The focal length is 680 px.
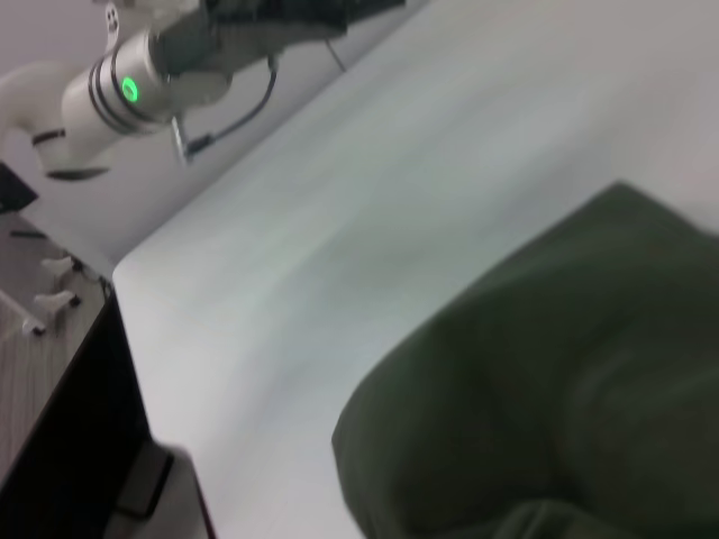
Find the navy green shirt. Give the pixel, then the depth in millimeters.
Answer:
(562, 393), 309 millimeters

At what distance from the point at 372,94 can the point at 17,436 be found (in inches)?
78.71

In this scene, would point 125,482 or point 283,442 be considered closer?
point 283,442

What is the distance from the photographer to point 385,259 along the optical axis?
0.510 meters

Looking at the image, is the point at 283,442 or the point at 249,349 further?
the point at 249,349

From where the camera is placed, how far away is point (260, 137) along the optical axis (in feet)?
2.944

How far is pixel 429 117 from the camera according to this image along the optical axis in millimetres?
647

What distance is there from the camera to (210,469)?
450mm

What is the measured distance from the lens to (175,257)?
0.764 meters

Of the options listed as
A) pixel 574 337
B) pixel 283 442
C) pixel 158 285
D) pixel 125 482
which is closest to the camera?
pixel 574 337

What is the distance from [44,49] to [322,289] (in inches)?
18.88

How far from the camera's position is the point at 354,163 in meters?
0.669

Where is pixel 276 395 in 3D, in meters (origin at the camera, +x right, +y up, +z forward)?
(-0.061, -0.084, 0.465)

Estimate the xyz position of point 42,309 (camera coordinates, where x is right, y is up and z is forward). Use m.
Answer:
(-1.313, -0.147, 2.786)

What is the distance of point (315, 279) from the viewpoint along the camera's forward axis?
0.550 metres

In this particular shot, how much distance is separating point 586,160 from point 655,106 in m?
0.058

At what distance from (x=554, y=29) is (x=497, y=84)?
0.079 meters

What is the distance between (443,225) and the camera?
500 millimetres
